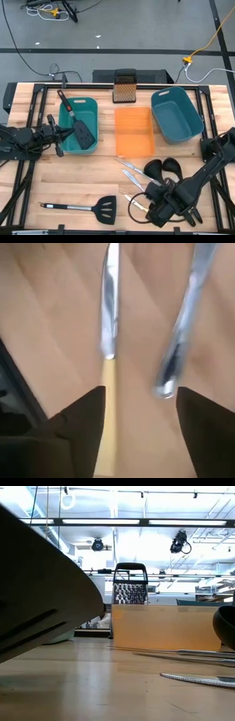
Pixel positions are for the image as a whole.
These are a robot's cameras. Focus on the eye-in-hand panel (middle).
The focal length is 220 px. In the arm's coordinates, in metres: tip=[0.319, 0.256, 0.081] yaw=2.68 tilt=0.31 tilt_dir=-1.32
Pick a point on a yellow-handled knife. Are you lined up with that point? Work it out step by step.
Yellow-handled knife: at (109, 336)
Where the gripper would land: (157, 365)
Offset right in the picture ≈ -0.045 m
Offset up in the picture ≈ 0.026 m
Picture right, in the arm's axes = (cos(yaw), sin(yaw)) = (cos(2.68), sin(2.68)) = (-0.895, 0.445)
Picture up, in the arm's axes = (-sin(yaw), cos(yaw)) = (-0.445, -0.895)
Move = offset right × picture right + offset up × picture up = -0.045 × (-0.895, 0.445) + 0.026 × (-0.445, -0.895) = (0.029, -0.043) m
Goal = tip + move = (0.319, 0.256) + (0.029, -0.043) = (0.348, 0.213) m
Distance to move = √(0.029² + (-0.043)²) = 0.052 m
Lined up (within 0.02 m)? 0.052 ≥ 0.02, so no
